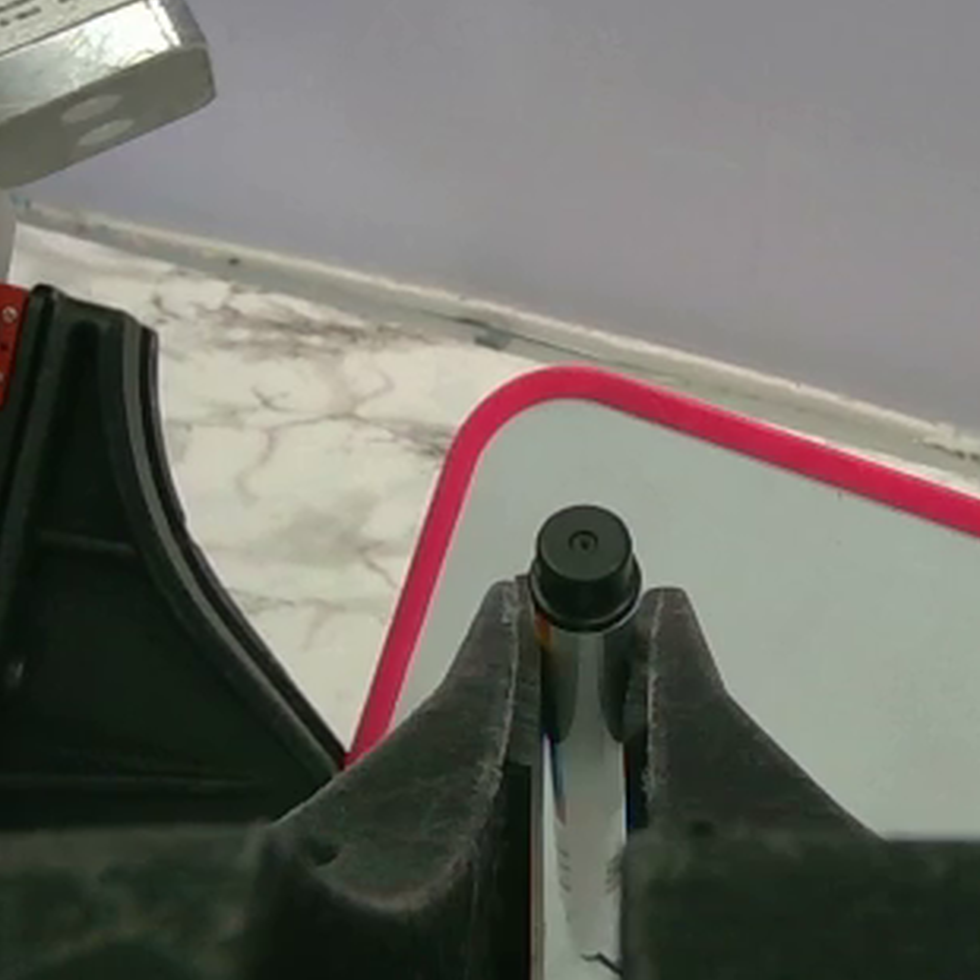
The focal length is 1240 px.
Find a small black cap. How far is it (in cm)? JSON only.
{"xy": [580, 576], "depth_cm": 11.3}
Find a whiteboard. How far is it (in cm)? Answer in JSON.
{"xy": [975, 668], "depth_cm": 19.6}
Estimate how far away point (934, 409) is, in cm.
62.6
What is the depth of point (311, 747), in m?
0.219
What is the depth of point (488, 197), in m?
0.659
